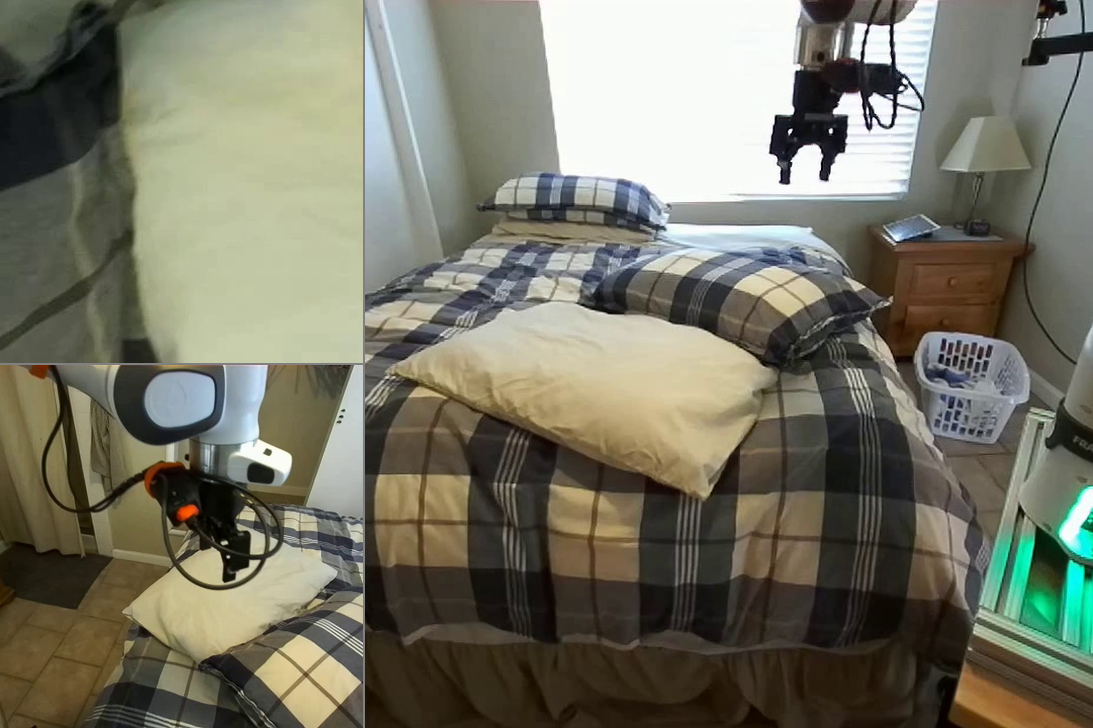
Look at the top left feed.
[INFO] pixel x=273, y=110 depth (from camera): 52.0 cm
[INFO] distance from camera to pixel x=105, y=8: 51.4 cm
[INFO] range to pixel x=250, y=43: 51.5 cm
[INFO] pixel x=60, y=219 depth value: 47.2 cm
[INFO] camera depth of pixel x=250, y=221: 53.2 cm
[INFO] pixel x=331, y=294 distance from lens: 54.8 cm
